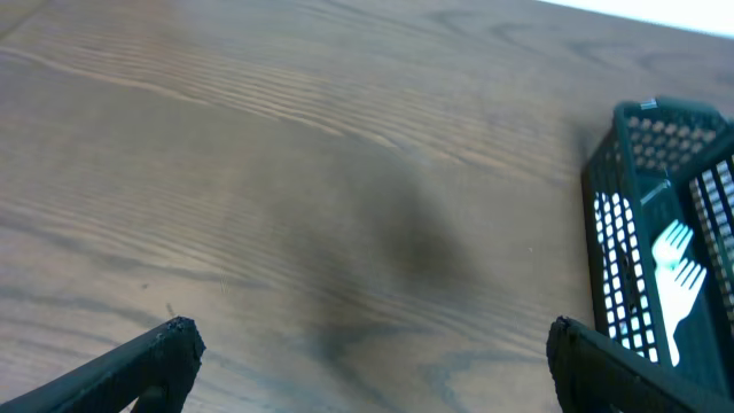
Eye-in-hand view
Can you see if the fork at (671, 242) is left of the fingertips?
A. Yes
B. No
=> B
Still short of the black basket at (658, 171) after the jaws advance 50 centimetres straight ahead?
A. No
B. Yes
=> A
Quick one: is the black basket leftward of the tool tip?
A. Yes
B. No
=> B
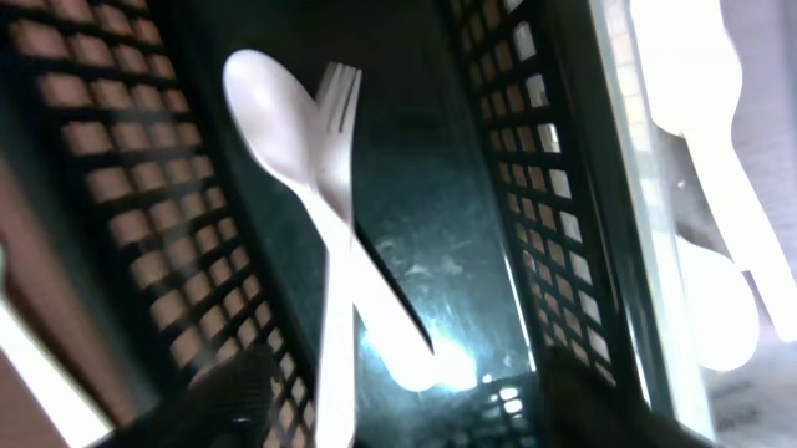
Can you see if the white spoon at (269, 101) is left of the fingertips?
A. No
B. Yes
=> B
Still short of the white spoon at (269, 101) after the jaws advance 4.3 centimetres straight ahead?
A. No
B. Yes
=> B
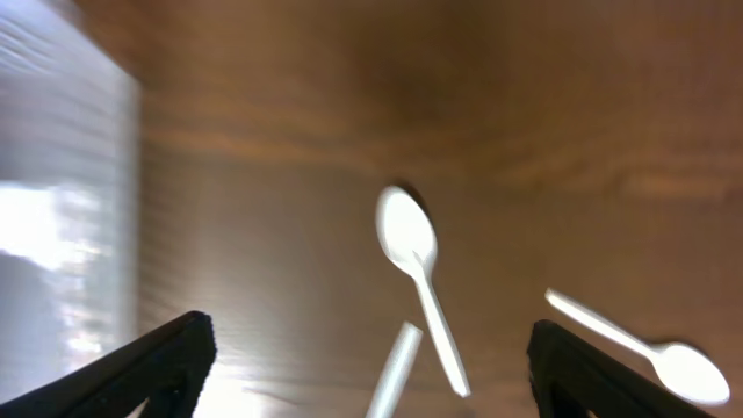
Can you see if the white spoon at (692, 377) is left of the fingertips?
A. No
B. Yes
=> A
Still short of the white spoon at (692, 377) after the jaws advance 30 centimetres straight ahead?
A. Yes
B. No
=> B
